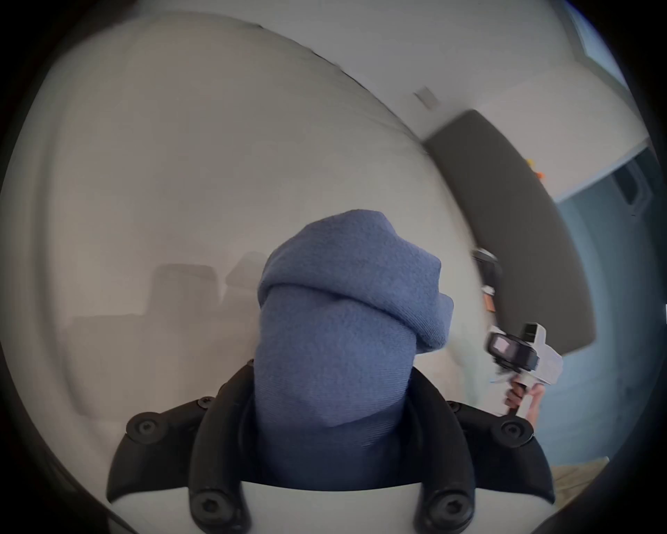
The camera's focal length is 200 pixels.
camera to point x=233, y=150 longer than camera to point x=174, y=370?
Yes.
Find the distance between point x=253, y=319 and the camera. Tell me briefly.
Along the camera's viewing axis, point x=253, y=319 is 5.5 inches out.
What's the camera's distance to point x=493, y=316? Tell me briefly.
Point x=493, y=316 sits 26.7 inches from the camera.
does point x=351, y=162 sit closer to the lens than point x=444, y=168 does
Yes.
